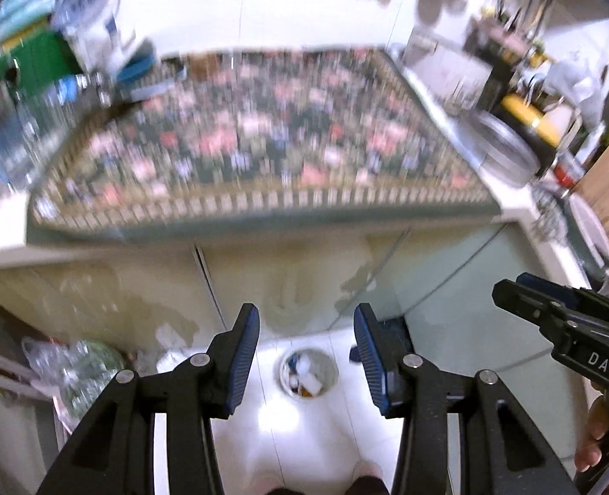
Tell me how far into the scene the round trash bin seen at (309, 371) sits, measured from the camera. 78.7 centimeters
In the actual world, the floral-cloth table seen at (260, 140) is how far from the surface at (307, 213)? 13.9 centimeters
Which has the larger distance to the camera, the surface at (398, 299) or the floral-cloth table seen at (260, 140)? The surface at (398, 299)
